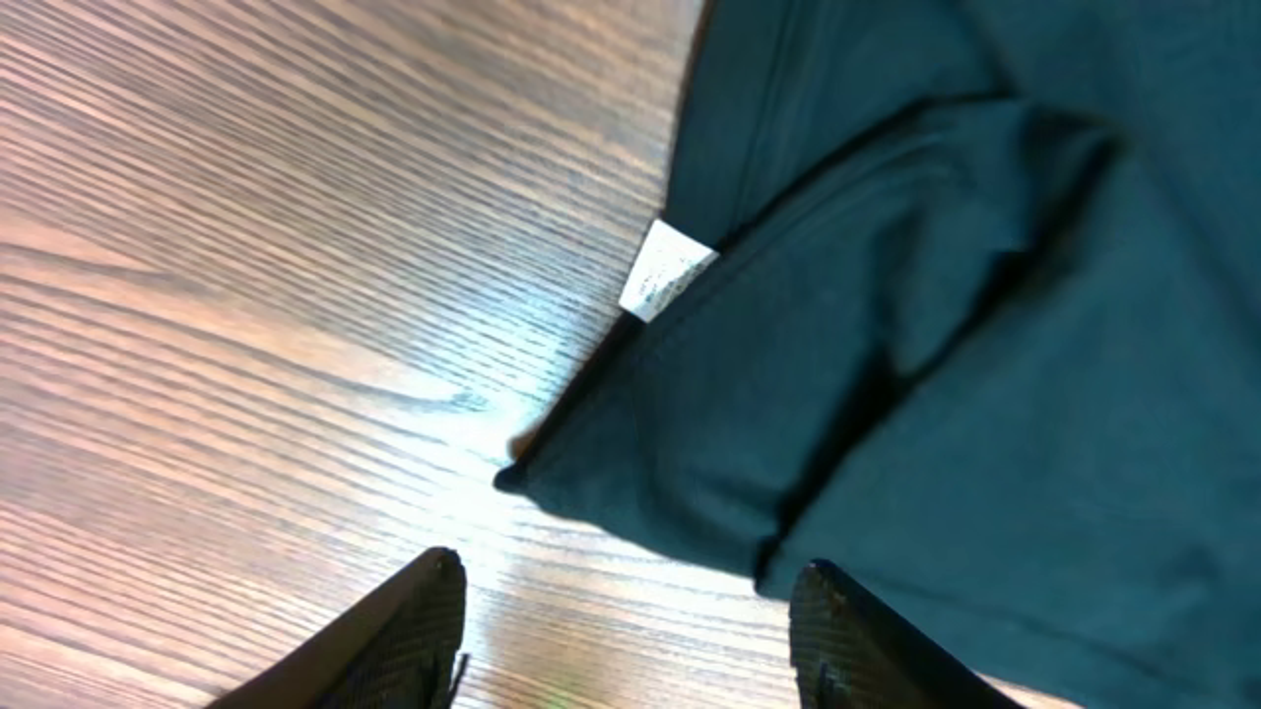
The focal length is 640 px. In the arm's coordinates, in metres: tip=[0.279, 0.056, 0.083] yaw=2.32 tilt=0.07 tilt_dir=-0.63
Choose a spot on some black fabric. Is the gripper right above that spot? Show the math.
Black fabric: pixel (934, 400)
Where the gripper would land: (653, 330)
Offset right in the picture ≈ 0.078 m
Offset up in the picture ≈ -0.018 m
Picture right, in the arm's axes = (cos(yaw), sin(yaw)) = (cos(2.32), sin(2.32)) = (-0.681, 0.732)
Picture up, in the arm's axes = (-sin(yaw), cos(yaw)) = (-0.732, -0.681)
Move = offset right * picture right + offset up * picture up = 0.078 * (-0.681, 0.732) + (-0.018) * (-0.732, -0.681) = (-0.040, 0.069) m
Goal = tip + move = (0.279, 0.056) + (-0.040, 0.069) = (0.239, 0.125) m
Distance to move = sqrt((-0.040)^2 + 0.069^2) = 0.080 m
Lined up (within 0.02 m)? 0.080 >= 0.02, so no
